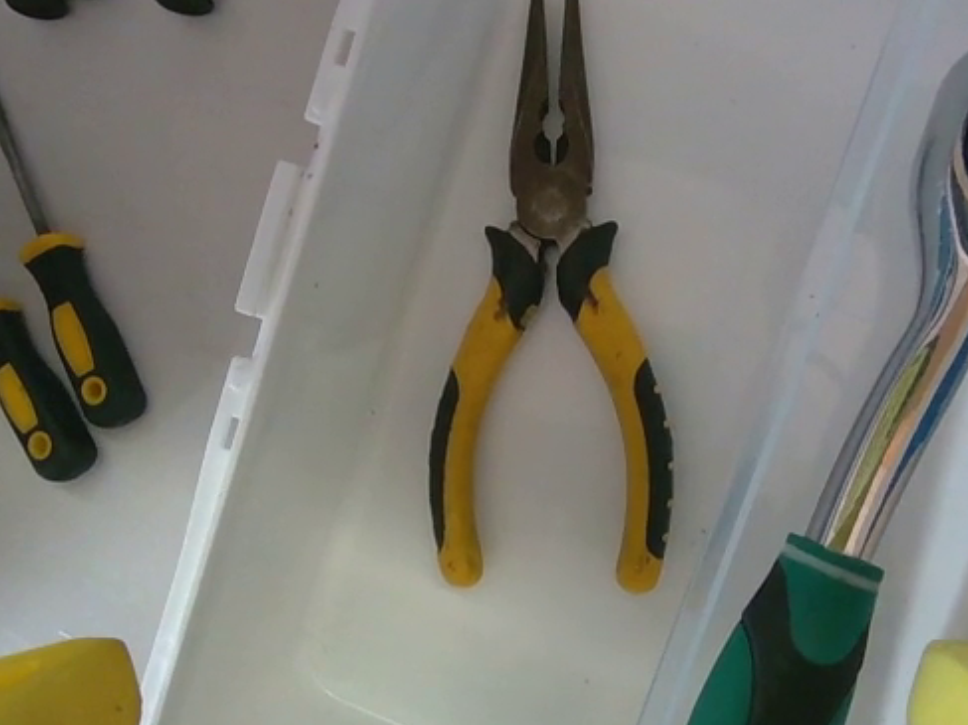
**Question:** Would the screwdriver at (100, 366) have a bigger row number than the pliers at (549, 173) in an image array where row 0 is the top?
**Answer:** yes

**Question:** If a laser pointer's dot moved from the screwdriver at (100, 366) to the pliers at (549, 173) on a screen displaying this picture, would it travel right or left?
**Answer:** right

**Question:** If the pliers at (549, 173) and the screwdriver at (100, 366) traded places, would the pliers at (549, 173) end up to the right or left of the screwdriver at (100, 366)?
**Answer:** left

